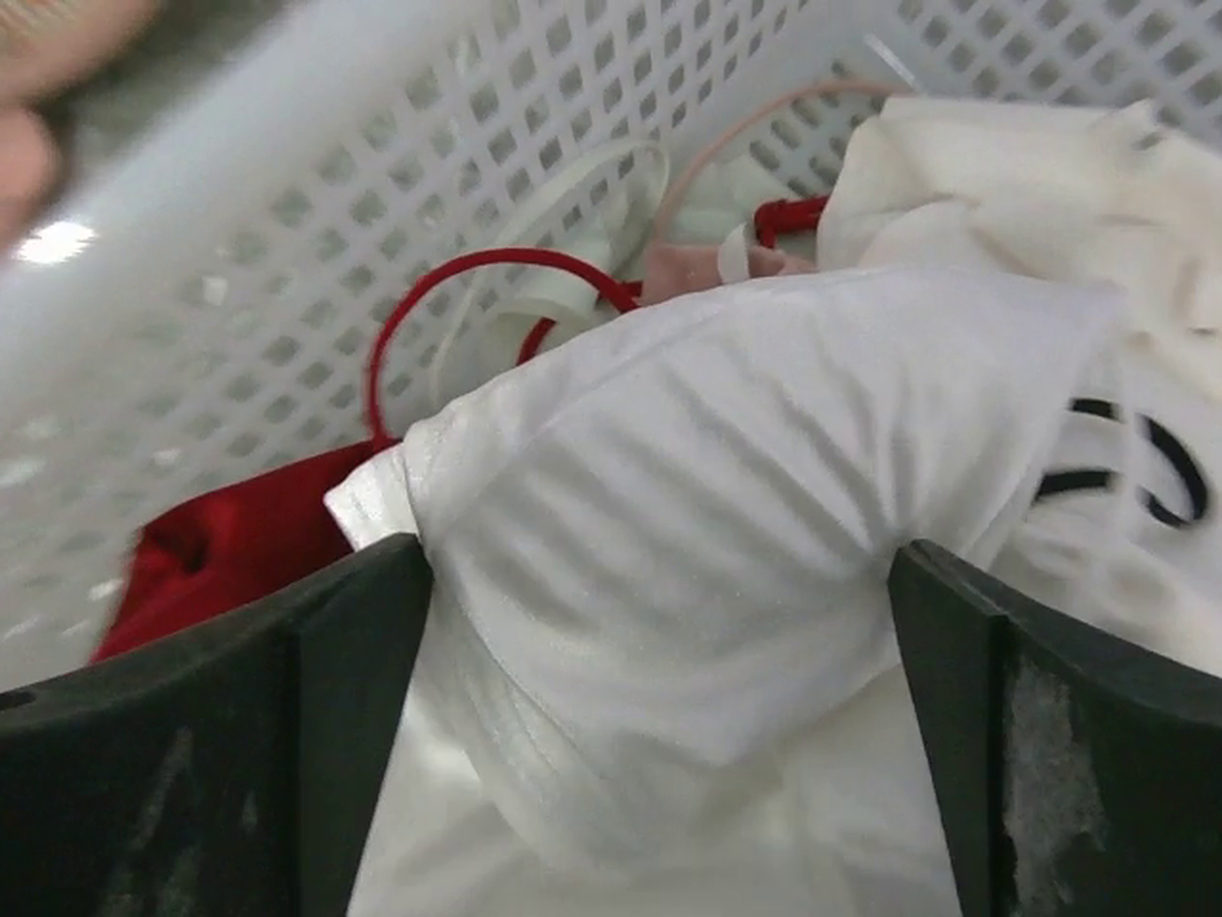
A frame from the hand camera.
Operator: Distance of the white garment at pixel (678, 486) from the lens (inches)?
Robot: around 5.2 in
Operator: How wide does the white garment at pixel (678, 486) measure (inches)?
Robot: around 3.0 in
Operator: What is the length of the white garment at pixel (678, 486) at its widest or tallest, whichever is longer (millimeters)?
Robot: around 124 mm
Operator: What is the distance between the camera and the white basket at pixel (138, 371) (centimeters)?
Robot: around 13.7 cm
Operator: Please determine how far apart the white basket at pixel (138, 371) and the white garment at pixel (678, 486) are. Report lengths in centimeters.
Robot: around 9.3 cm
